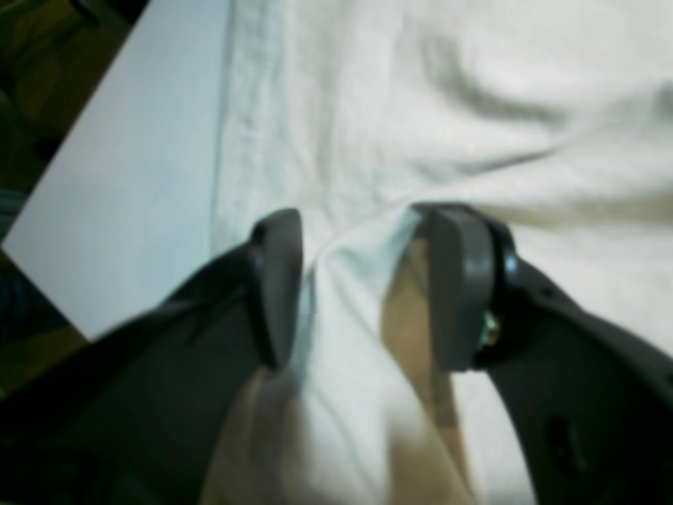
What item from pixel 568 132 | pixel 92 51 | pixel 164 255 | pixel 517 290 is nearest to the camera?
pixel 517 290

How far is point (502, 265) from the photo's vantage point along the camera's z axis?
0.268 ft

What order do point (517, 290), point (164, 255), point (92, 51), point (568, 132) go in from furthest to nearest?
point (92, 51) → point (164, 255) → point (568, 132) → point (517, 290)

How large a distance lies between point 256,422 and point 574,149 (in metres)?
0.148

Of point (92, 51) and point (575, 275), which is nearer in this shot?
point (575, 275)

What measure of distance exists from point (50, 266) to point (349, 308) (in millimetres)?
146

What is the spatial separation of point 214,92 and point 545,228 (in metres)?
0.135

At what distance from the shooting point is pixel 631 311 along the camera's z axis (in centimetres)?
11.0

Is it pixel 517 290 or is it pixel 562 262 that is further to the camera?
pixel 562 262

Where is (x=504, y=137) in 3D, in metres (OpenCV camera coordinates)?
(0.056, -0.039, 0.123)

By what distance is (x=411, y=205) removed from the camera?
12.9 centimetres

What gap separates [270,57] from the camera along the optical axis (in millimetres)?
149

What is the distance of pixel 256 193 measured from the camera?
0.151 m

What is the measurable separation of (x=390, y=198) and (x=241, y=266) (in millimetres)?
64

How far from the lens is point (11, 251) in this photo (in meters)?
0.194

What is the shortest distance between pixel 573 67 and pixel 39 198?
22.7cm

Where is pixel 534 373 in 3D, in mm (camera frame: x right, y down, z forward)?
(41, 25, 74)

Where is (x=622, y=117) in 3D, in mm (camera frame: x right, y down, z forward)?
(89, -42, 111)

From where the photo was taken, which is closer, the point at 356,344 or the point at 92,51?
the point at 356,344

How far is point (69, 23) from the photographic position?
3.415 ft

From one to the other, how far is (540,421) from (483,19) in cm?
12.3

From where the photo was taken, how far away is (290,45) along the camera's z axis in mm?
147

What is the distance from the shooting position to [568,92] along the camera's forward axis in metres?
0.114
